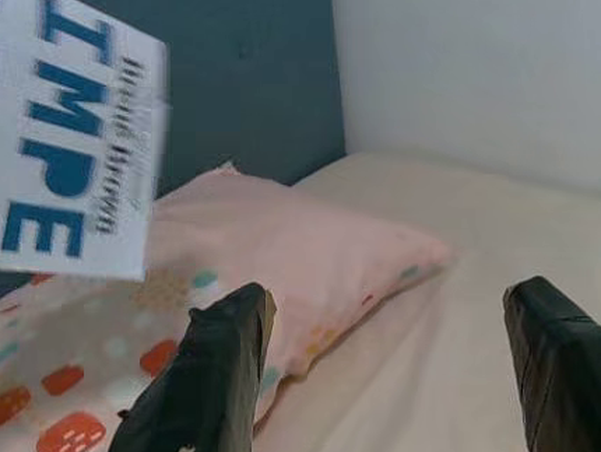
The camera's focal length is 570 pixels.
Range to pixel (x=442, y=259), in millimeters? About 711 mm.
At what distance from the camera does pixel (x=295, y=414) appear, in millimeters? The depth is 576 mm.
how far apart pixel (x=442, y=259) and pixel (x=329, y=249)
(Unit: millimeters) 170 mm or so.
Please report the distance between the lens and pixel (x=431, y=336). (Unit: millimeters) Depth: 635 mm.
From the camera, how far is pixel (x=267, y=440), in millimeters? Around 555 mm.
